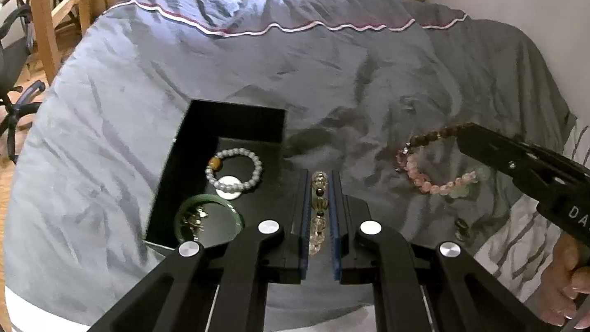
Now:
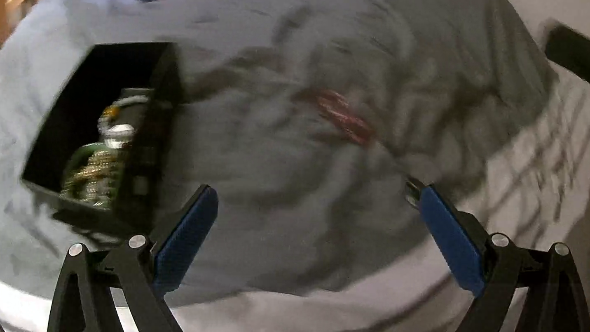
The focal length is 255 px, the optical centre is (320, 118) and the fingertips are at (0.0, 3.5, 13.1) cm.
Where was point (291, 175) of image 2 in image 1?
[382, 221]
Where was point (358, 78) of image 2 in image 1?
[421, 137]
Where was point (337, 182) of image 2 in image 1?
[412, 224]
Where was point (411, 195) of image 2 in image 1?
[458, 232]
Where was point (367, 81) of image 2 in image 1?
[428, 139]
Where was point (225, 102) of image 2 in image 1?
[323, 159]
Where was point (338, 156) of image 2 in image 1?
[411, 204]
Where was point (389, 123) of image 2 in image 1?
[444, 176]
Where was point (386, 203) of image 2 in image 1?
[442, 238]
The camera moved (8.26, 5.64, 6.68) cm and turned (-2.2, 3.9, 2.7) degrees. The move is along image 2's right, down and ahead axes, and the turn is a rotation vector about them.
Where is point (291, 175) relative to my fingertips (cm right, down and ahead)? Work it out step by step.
Same point in image 1: (382, 221)
Lens distortion: too large to triangulate
Estimated depth ≈ 21.7 cm
Right of the camera ≈ -2.5 cm
Down from the camera ≈ 5.0 cm
From the fingertips = (right, down, depth) - fingertips = (-2.5, 5.0, 21.7) - (0.0, 3.5, 13.1) = (-2.5, 1.5, 8.6) cm
If I closed now, would that point be between the fingertips? no
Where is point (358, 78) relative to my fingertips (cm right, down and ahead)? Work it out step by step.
Same point in image 1: (421, 137)
Lens distortion: small
Corrected for the turn = (421, 137) rotated by (2.2, -3.9, -2.7) degrees = (402, 123)
Disparity in y = 123 - 78 = 45 px
Pixels from centre = 123 - 118 = 5 px
Depth = (focal length · move down - pixels from centre · move ahead) / disparity = (255 · 5.64 - 5 · 6.68) / 45 = (1438.2 - 33.4) / 45 = 1404.8 / 45 = 31.2 cm
Right of the camera = (x - centre x) · depth / focal length = (358 - 320) · 31.2 / 255 = 4.6 cm
Down from the camera = (y - centre y) · depth / focal length = (78 - 118) · 31.2 / 255 = -4.9 cm
From the fingertips = (right, down, depth) - fingertips = (4.6, -4.9, 31.2) - (0.0, 3.5, 13.1) = (4.6, -8.4, 18.1) cm
If I closed now, would that point be between the fingertips? no
